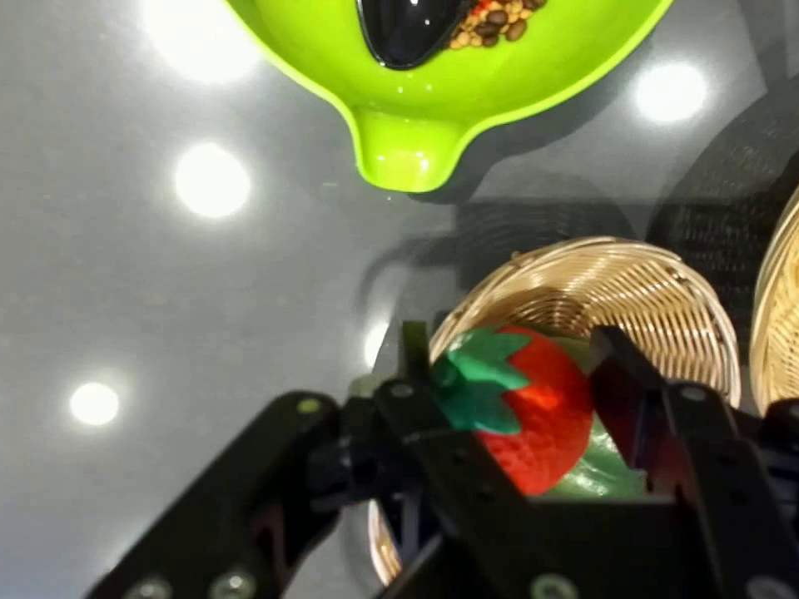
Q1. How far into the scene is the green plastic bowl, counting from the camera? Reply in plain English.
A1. The depth is 9.3 in.

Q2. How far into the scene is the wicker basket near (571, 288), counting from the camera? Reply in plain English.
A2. It's roughly 12.3 in from the lens.

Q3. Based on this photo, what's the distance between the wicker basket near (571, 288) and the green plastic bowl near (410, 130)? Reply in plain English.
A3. Looks like 5.0 in.

